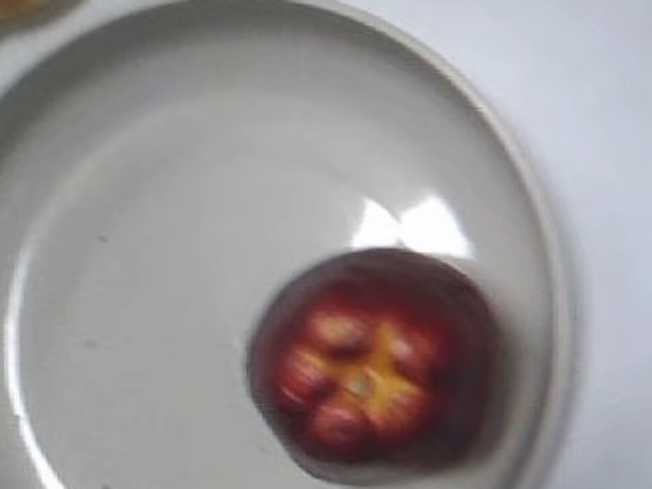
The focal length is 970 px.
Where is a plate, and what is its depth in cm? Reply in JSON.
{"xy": [58, 338], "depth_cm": 31.8}
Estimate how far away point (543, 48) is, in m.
0.28
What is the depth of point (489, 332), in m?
0.27
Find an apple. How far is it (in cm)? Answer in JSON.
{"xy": [370, 362], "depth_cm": 25.8}
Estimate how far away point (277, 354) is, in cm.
26.4
